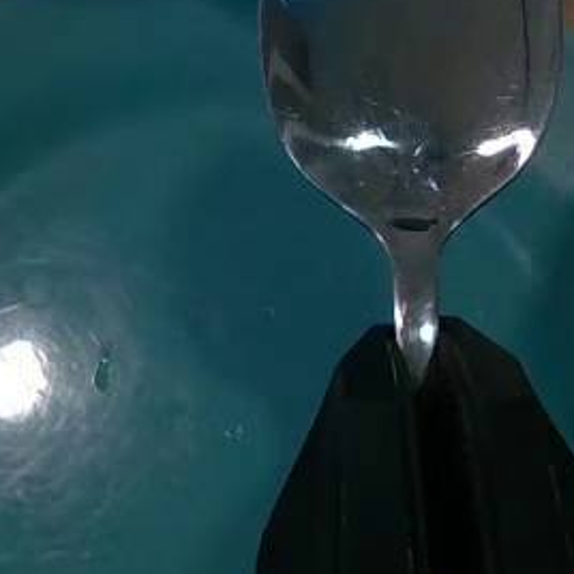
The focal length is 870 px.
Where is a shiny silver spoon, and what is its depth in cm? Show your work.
Position in the image: (408, 3)
Edges: (264, 64), (560, 64)
Apparent size = 560 - 264 = 296 px
Real size: about 4.0 cm
Depth = focal length * real size / apparent size = 870 * 4.0 / 296 = 11.8 cm
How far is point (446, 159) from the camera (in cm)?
11.5
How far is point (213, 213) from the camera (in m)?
0.166
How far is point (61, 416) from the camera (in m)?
0.152
